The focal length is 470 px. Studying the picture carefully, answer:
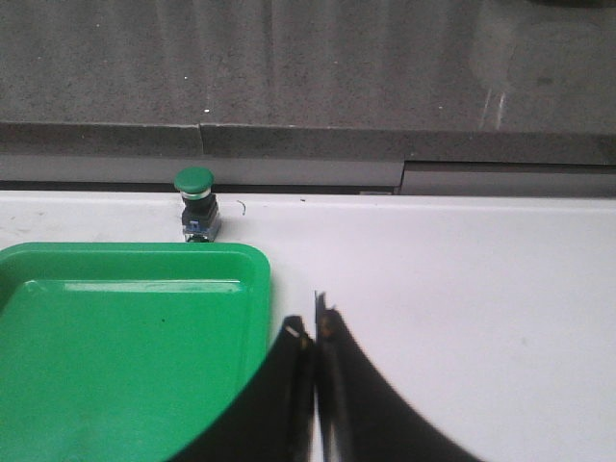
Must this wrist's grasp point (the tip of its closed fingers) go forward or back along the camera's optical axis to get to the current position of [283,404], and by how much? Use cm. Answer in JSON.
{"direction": "back", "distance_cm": 4.2}

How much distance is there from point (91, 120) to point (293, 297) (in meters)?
0.28

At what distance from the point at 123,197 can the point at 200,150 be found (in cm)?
11.8

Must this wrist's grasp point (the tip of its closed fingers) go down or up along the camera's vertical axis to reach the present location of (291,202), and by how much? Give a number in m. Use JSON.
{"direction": "up", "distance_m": 0.052}

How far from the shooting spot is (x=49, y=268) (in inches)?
17.81

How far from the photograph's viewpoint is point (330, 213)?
54.5cm

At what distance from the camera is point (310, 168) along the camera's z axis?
21.86 inches

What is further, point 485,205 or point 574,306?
point 485,205

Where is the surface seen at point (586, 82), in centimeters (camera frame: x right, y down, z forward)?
(35.4, -17.3, 60.1)

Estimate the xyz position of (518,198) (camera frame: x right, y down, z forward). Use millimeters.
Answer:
(256, -25, 572)

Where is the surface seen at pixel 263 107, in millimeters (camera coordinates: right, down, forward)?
(-47, -127, 536)

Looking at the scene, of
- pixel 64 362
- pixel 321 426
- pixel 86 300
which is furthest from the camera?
pixel 86 300

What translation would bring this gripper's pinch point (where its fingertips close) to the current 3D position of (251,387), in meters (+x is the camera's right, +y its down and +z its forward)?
(-0.012, -0.003, -0.036)

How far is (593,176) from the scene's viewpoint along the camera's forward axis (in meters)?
0.56

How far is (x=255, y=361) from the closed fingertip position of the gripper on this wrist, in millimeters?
266

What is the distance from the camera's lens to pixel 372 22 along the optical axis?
0.75 meters

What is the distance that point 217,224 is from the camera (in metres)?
0.51

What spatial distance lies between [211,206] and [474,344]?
0.28m

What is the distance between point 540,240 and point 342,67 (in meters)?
0.32

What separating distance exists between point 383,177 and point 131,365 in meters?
0.34

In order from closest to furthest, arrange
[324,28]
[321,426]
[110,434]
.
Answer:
[321,426]
[110,434]
[324,28]

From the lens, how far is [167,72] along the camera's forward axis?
0.60 meters

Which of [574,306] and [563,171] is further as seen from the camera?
[563,171]

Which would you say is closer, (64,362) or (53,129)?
(64,362)

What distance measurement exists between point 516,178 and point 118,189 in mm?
472

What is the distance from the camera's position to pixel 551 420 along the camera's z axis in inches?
14.36

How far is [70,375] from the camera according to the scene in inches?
15.03
